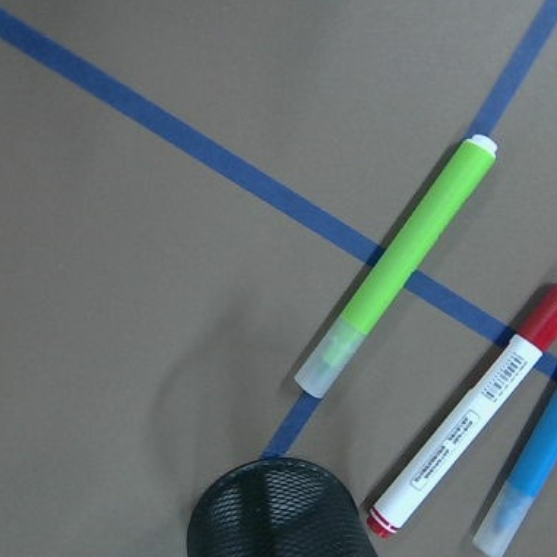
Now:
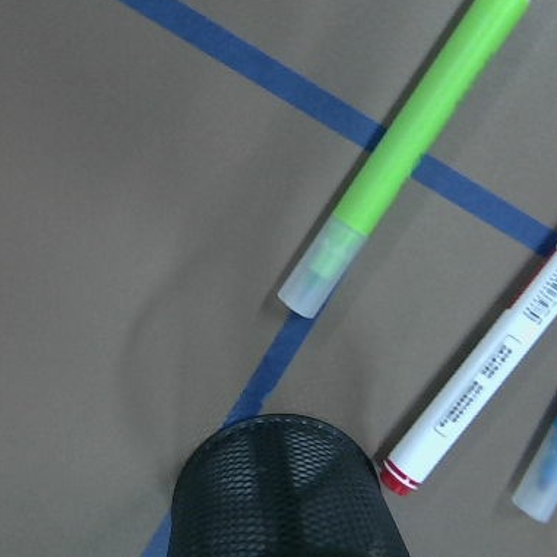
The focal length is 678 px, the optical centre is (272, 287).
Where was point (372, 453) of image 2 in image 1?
[360, 501]
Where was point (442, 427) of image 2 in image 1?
[416, 482]
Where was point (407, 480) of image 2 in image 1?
[388, 525]
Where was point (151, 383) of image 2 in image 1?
[185, 446]
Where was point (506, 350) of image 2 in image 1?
[468, 421]
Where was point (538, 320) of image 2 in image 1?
[493, 399]
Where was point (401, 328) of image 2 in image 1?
[388, 403]
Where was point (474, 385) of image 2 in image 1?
[442, 449]
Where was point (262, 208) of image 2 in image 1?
[282, 307]
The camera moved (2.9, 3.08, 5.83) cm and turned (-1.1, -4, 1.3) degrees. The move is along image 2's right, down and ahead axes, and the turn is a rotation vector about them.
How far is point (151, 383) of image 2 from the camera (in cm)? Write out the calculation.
In image 1: (185, 446)
Lens distortion: small
With the camera's turn undone = (185, 446) rotated by (1.1, 4, -1.3) degrees = (236, 433)
Shift in x = 236 - 151 = 85 px
Pixels from centre = 236 - 272 = -36 px
Depth = (focal length × move right - pixels from centre × move ahead) / shift = (678 × 2.9 - (-36) × 5.83) / 85 = (1966.2 - (-209.88)) / 85 = 2176.08 / 85 = 25.6 cm
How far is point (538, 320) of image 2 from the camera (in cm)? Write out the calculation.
In image 1: (493, 399)
Lens distortion: small
With the camera's turn undone = (493, 399) rotated by (1.1, 4, -1.3) degrees = (548, 383)
Shift in y = 383 - 320 = 63 px
Pixels from centre = 383 - 287 = 96 px
Depth = (focal length × move down - pixels from centre × move ahead) / shift = (678 × 3.08 - 96 × 5.83) / 63 = (2088.24 - 559.68) / 63 = 1528.56 / 63 = 24.3 cm
